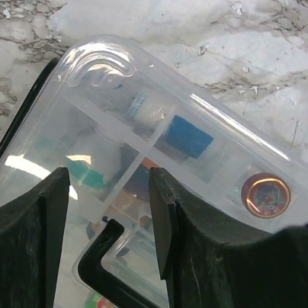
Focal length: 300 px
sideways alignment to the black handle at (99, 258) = Left 0.006m.
